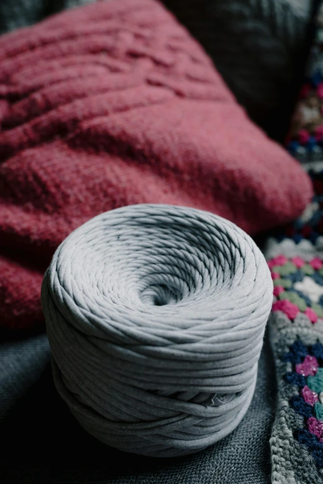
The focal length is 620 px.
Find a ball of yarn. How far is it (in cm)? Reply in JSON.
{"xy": [156, 327], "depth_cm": 39.2}
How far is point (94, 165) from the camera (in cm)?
55.1
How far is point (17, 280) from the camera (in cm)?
52.9
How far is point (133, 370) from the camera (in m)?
0.392
